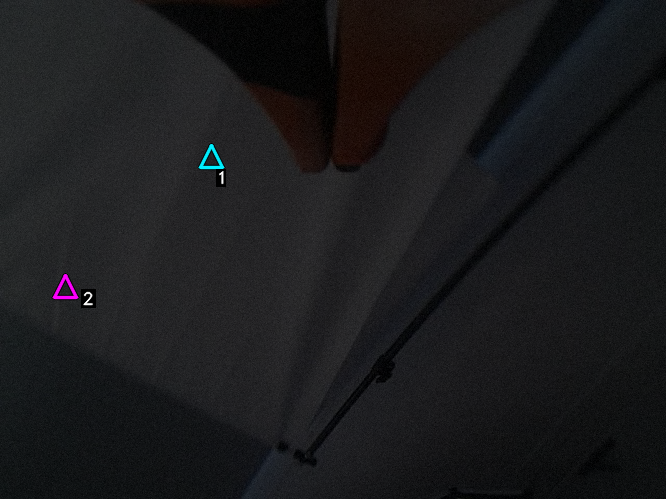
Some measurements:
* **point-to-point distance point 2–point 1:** 25.7 cm
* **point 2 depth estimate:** 65.5 cm
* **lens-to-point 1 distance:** 59.7 cm
